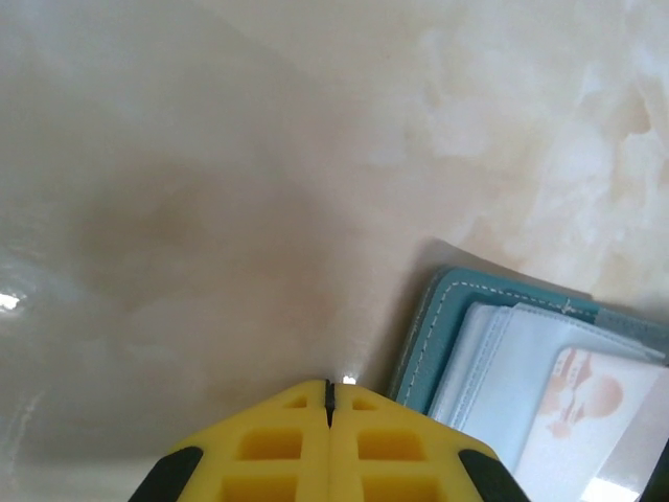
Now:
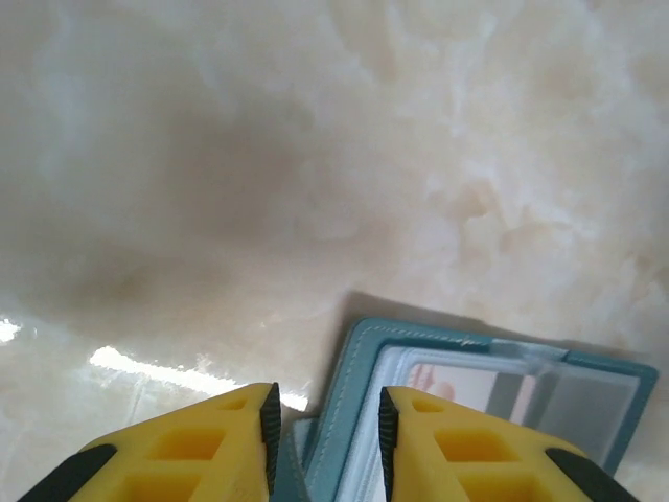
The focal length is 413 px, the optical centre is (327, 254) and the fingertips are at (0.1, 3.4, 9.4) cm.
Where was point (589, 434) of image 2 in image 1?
out of view
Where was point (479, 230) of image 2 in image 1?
[637, 153]
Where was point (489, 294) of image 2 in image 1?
[637, 244]
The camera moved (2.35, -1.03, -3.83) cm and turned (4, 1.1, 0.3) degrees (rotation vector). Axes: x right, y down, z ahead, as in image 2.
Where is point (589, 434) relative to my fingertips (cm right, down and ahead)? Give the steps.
Same point in image 1: out of view, so can't triangulate
Estimated depth: about 17.9 cm
Right of the camera: about 11.5 cm
Down from the camera: about 7.9 cm
From the fingertips = (right, down, depth) - fingertips = (11.5, 7.9, 17.9) - (0.1, 3.4, 9.4) = (11.4, 4.5, 8.5) cm
Between the fingers? no
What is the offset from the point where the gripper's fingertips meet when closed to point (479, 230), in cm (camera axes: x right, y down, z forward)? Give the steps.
Same point in image 1: (637, 153)
Lens distortion: small
Corrected for the turn = (637, 153) rotated by (-4, -1.1, -0.3) degrees = (620, 183)
Parallax in x = 620 - 479 = 141 px
Pixels from centre = 620 - 327 = 293 px
Depth = (focal length * move right - pixels from centre * move ahead) / parallax = (413 * 2.35 - 293 * (-3.83)) / 141 = (970.55 - (-1122.19)) / 141 = 2092.74 / 141 = 14.8 cm
Right of the camera = (x - centre x) * depth / focal length = (479 - 327) * 14.8 / 413 = 5.4 cm
Down from the camera = (y - centre y) * depth / focal length = (230 - 254) * 14.8 / 413 = -0.9 cm
From the fingertips = (right, down, depth) - fingertips = (5.4, -0.9, 14.8) - (0.1, 3.4, 9.4) = (5.3, -4.3, 5.4) cm
Between the fingers? no
